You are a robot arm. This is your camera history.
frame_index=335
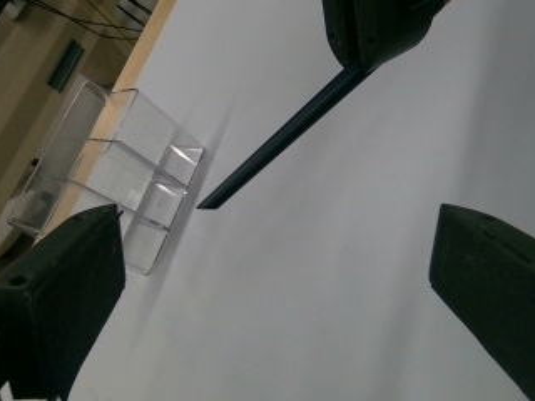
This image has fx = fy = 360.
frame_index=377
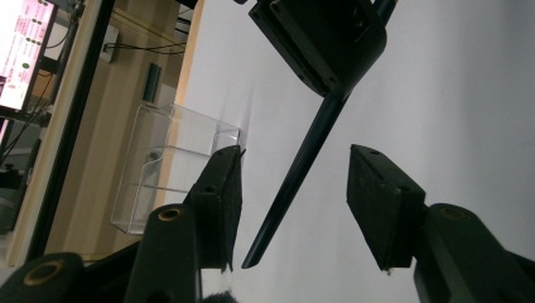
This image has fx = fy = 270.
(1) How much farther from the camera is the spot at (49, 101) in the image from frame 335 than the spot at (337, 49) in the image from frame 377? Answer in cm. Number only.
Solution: 122.0
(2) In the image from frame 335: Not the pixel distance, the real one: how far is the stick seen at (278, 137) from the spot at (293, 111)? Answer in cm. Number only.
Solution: 18.4
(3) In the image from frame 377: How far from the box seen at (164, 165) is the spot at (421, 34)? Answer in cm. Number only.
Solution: 23.8
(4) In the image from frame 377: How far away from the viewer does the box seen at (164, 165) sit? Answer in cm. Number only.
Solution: 26.1
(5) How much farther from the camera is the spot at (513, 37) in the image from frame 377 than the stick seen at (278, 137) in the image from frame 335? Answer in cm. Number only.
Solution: 3.1
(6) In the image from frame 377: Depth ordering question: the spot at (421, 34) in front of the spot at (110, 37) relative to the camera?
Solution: Yep.
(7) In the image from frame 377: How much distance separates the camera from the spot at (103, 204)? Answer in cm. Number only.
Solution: 128.0
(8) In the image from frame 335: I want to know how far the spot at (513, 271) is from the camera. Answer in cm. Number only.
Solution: 7.4
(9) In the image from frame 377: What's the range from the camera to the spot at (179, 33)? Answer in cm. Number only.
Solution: 158.7
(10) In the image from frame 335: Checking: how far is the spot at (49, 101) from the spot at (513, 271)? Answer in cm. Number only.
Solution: 155.7
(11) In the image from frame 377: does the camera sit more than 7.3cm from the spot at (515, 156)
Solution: Yep.
